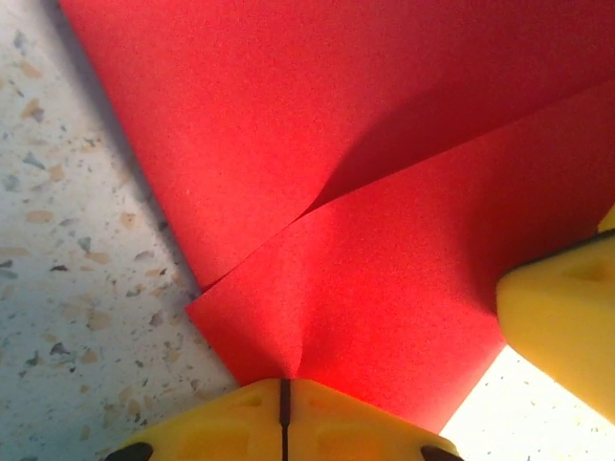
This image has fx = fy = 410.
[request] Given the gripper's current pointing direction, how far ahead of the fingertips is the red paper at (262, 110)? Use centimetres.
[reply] 0.5cm
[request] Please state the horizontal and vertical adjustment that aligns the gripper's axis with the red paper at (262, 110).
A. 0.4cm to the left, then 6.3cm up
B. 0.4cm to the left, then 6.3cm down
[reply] A.
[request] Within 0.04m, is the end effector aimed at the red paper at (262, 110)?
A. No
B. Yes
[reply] A.
